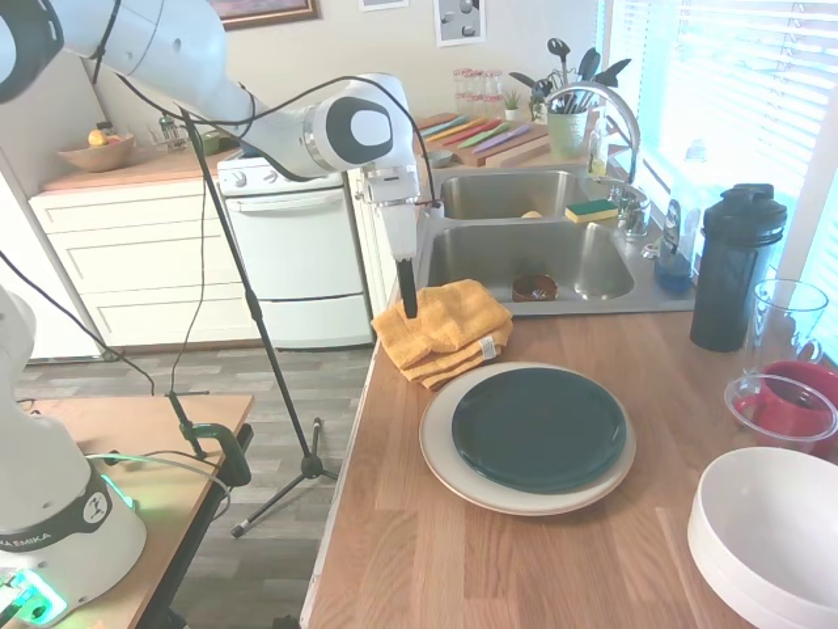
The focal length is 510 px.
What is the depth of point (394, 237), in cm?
70.0
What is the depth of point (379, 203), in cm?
70.3
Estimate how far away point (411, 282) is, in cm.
76.0
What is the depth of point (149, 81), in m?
0.509
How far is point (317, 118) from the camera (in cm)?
65.5
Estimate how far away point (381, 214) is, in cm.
69.8
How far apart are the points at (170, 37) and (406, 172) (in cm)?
34.2
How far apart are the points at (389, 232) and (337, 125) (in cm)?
15.3
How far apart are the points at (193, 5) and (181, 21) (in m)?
0.024
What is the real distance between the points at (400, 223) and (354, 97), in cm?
17.5
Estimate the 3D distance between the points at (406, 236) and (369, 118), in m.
0.161
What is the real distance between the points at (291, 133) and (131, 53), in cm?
24.0
